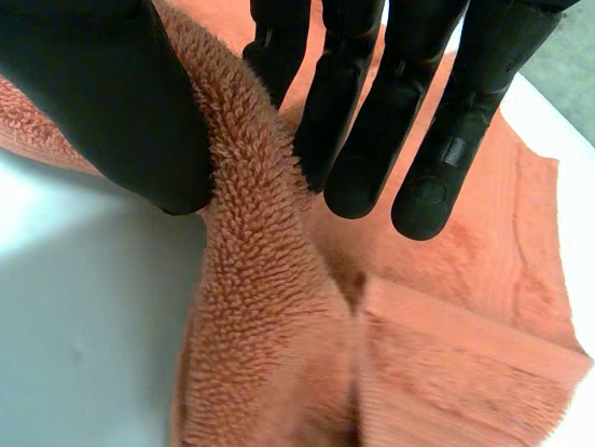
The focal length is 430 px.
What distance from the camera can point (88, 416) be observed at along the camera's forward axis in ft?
0.363

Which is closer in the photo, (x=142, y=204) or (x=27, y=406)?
(x=27, y=406)

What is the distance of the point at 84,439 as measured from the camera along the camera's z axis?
10.7 centimetres

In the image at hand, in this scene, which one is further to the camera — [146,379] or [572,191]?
[572,191]

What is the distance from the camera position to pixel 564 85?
0.566 meters

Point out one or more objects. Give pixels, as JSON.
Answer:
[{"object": "towel", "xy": [262, 329]}]

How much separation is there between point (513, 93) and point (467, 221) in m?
0.326

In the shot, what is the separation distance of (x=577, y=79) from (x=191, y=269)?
605 millimetres

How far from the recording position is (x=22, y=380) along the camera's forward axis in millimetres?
107

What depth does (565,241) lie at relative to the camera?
33.3 centimetres

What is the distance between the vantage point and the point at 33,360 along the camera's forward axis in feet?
0.365

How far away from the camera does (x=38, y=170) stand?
0.462 feet

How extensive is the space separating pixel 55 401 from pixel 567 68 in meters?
0.659

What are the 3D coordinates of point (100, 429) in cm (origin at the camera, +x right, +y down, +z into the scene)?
(-5.2, 5.5, 11.0)

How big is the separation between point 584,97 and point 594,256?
1.024 feet

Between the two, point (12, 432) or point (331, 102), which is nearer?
point (12, 432)

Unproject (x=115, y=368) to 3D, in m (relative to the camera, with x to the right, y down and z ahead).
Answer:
(-0.052, 0.042, 0.120)

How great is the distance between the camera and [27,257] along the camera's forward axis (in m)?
0.125
